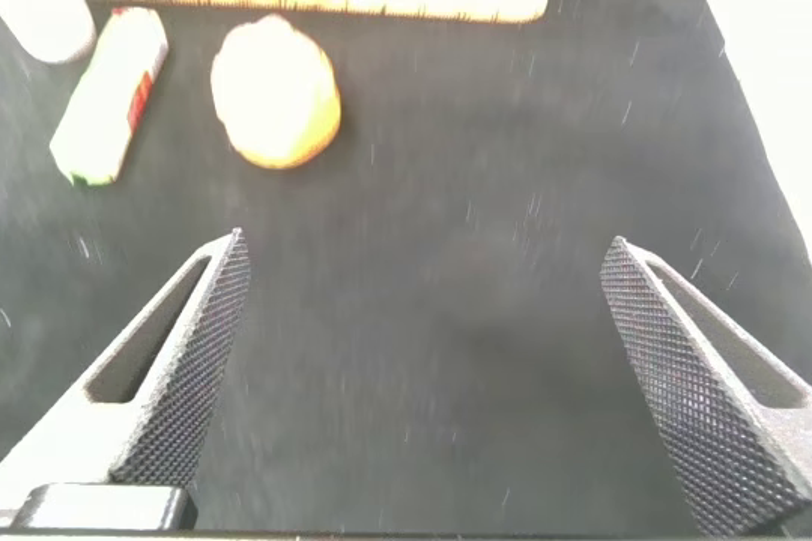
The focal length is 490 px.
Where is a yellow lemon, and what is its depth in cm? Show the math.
Location: (274, 81)
Opposite edges: (215, 107), (332, 78)
Size in the image = sqrt((332 - 215)^2 + (107 - 78)^2) = 121 px
Real size ≈ 7.1 cm
Distance from the camera = focal length * real size / size in the image = 490 * 7.1 / 121 = 28.8 cm
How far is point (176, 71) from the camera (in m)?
0.341
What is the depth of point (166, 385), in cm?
8.6
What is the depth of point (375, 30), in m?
0.366
